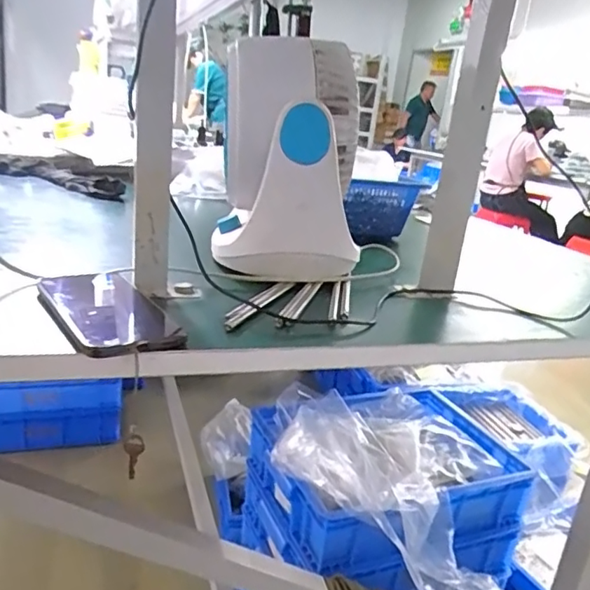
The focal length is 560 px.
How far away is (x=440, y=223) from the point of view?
63.0 cm

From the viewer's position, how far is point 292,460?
32.26 inches

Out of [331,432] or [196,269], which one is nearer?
[196,269]

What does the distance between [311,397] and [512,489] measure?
0.373m

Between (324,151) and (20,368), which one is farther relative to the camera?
(324,151)

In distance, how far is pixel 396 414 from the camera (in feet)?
3.532

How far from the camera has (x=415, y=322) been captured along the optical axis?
0.633m

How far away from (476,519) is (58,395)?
1.063 m

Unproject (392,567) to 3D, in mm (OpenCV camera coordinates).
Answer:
(147, 412, 844)

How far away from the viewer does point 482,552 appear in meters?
0.939

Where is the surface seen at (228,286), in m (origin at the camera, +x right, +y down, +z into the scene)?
(-0.070, -0.008, 0.589)

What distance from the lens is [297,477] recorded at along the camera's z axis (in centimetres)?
81.4

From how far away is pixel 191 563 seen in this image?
568 mm

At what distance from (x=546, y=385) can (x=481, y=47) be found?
1.725 m

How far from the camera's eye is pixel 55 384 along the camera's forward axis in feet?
4.733

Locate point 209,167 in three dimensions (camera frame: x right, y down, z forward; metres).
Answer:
(-0.187, -0.278, 1.220)

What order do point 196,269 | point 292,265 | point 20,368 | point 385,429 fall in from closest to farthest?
point 20,368 → point 196,269 → point 292,265 → point 385,429

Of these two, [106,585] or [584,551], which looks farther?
[106,585]

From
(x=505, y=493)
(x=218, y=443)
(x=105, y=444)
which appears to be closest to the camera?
(x=505, y=493)

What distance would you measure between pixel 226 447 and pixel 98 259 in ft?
2.585

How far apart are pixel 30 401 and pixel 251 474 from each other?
762 mm

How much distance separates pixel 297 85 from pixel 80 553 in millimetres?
896

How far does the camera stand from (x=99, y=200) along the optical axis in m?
1.018
